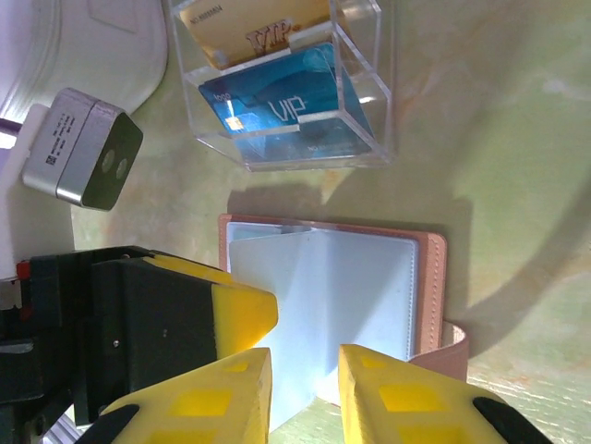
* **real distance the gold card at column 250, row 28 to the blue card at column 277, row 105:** 4 cm
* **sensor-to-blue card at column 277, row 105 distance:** 18 cm
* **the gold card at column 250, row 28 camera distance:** 17 cm
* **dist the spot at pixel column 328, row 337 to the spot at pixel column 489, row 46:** 16 cm
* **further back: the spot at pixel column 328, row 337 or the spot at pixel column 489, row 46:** the spot at pixel column 328, row 337
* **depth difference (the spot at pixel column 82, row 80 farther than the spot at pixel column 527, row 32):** 13 cm
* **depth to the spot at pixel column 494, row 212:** 15 cm
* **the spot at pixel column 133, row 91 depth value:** 30 cm
